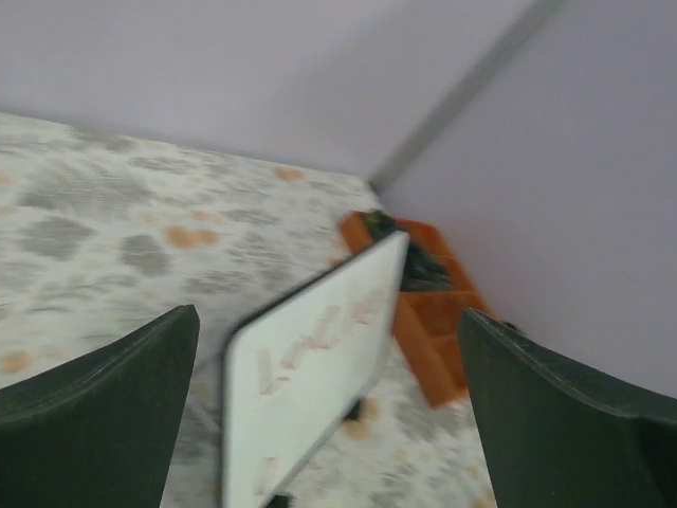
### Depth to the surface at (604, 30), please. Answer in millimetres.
roughly 758 mm

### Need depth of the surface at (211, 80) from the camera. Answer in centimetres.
roughly 63.2 cm

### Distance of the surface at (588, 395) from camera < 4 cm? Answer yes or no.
no

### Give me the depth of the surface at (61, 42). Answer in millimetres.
roughly 497 mm

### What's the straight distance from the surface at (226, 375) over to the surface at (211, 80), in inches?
roughly 18.8 in

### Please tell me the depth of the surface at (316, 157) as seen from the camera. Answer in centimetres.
roughly 88.9 cm

